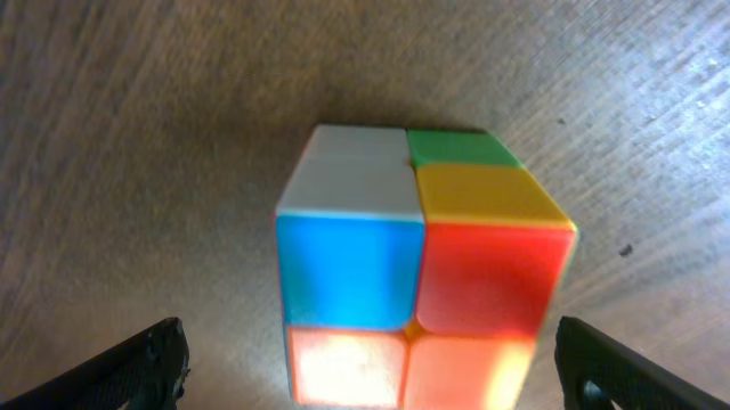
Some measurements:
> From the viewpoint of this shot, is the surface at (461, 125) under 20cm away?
Yes.
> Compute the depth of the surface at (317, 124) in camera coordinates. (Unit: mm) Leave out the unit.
103
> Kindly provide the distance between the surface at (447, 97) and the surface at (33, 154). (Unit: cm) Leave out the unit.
12.3
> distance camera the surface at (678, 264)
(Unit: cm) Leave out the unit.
12.0
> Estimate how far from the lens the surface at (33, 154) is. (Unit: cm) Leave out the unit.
11.1
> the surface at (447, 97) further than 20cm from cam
No.
